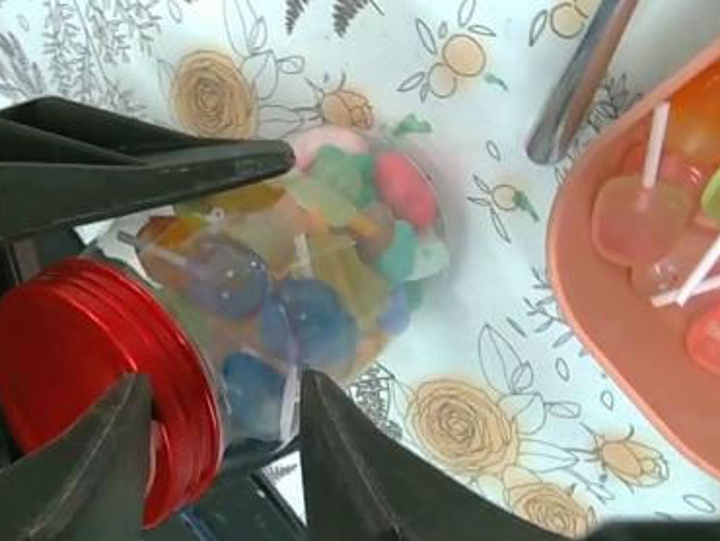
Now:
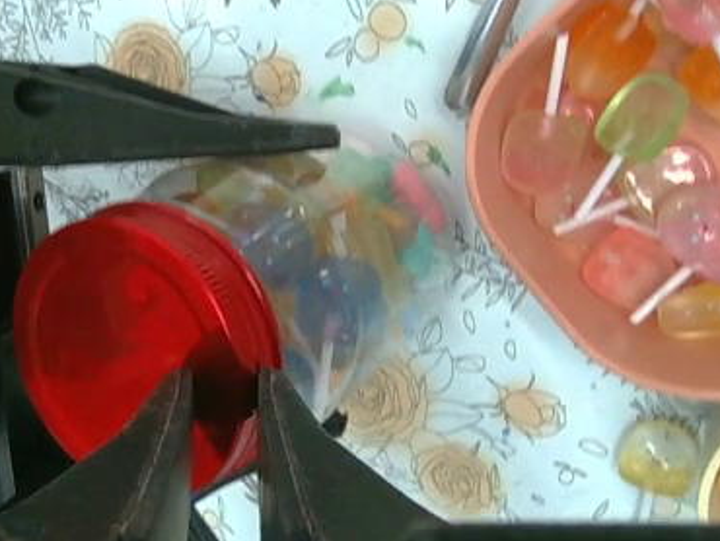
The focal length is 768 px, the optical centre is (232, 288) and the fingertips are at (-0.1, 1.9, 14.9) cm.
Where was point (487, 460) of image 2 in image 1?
[583, 501]
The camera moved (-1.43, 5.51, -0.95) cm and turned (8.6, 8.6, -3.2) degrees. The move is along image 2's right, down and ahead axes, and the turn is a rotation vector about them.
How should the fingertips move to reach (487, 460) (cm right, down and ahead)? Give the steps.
In image 1: (583, 501)
Lens distortion: small
With the camera's turn undone = (583, 501) rotated by (-8.6, -8.6, 3.2) degrees = (451, 632)
Shift in y = 632 - 460 = 172 px
Pixels from centre = 632 - 288 = 344 px
Depth = (focal length · move down - pixels from centre · move ahead) / shift = (768 · 5.51 - 344 · (-0.95)) / 172 = (4231.68 - (-326.8)) / 172 = 4558.48 / 172 = 26.5 cm
Right of the camera = (x - centre x) · depth / focal length = (487 - 232) · 26.5 / 768 = 8.8 cm
Down from the camera = (y - centre y) · depth / focal length = (460 - 288) · 26.5 / 768 = 5.9 cm
From the fingertips = (right, down, depth) - fingertips = (8.8, 5.9, 26.5) - (-0.1, 1.9, 14.9) = (8.9, 4.0, 11.6) cm
Between the fingers? no
